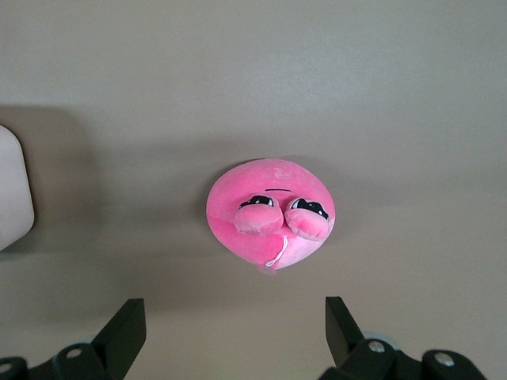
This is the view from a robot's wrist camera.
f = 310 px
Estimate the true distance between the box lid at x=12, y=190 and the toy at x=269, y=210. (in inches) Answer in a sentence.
In the real scene, the box lid and the toy are separated by 15.3 inches, point to point.
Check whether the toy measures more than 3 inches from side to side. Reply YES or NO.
YES
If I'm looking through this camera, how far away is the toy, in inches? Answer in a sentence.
In this image, the depth of the toy is roughly 13.0 inches.
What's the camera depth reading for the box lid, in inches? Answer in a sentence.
The box lid appears at a camera distance of 17.5 inches.
